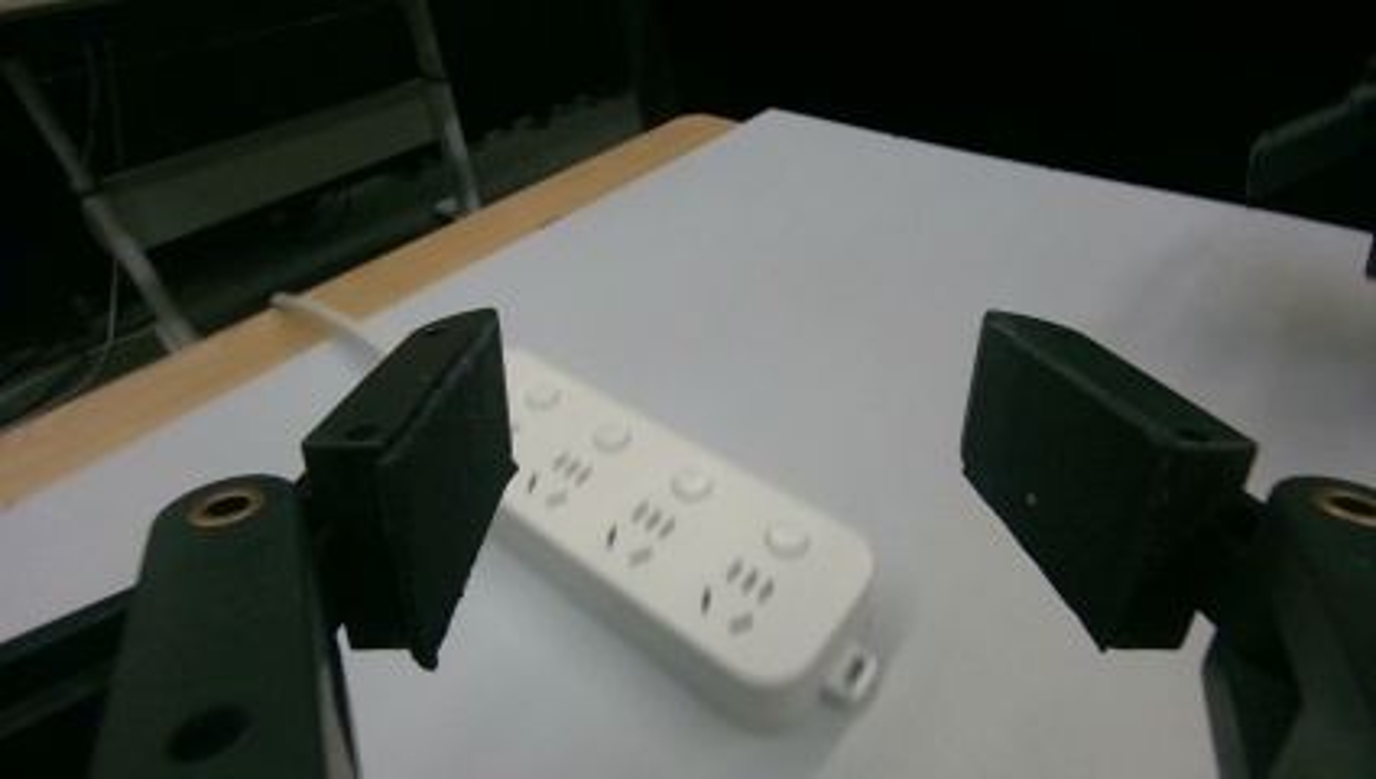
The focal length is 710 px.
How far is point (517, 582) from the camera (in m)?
0.27
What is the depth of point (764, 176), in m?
0.54
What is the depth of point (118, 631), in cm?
6.6
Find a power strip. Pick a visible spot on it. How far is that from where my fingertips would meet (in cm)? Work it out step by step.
Where the fingertips would meet: pixel (751, 402), depth ≈ 11.2 cm
Power strip: pixel (715, 566), depth ≈ 23.6 cm
Ahead = object depth - fingertip depth = 23.6 - 11.2 = 12.4 cm
Right of the fingertips ≈ -0.1 cm
Down from the fingertips ≈ 5.7 cm
Straight-line distance = √(ahead² + right² + down²) = √(12.4² + (-0.1)² + 5.7²) = 13.6 cm
